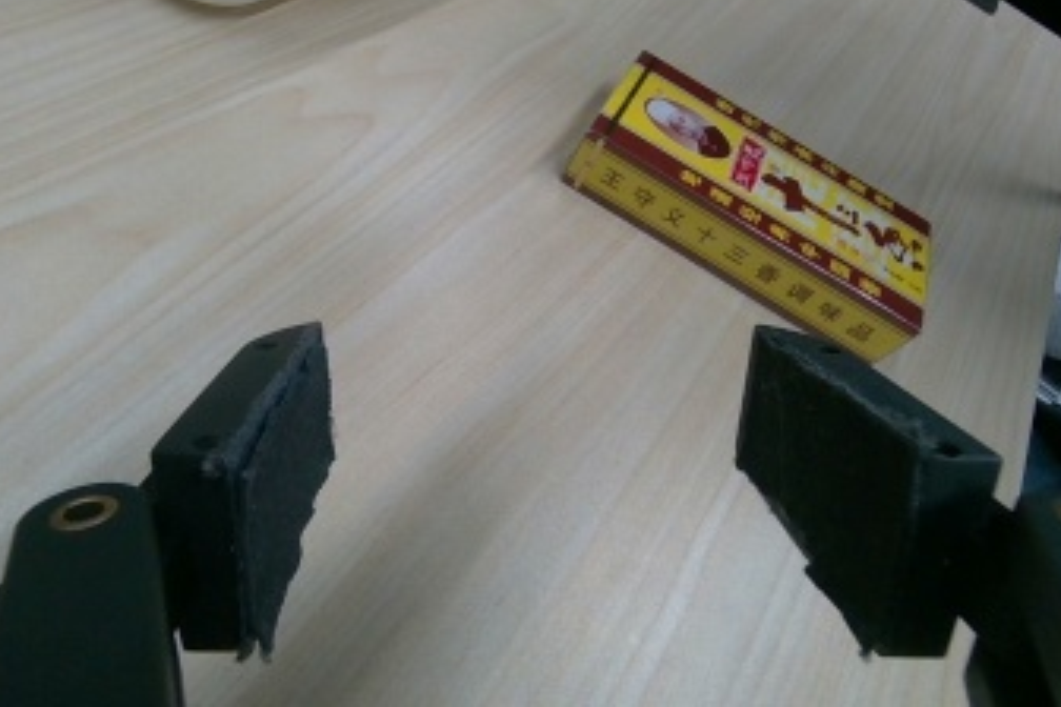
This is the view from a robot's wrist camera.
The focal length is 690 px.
Prompt: What length does the box located at x=683, y=162 have (cm)?
Response: The object referred to as the box located at x=683, y=162 is roughly 11.7cm long.

Prompt: how far away is the box located at x=683, y=162 from the camera in this shot
Measure in cm.
Response: The z-distance from the camera to the box located at x=683, y=162 is 21.6cm.

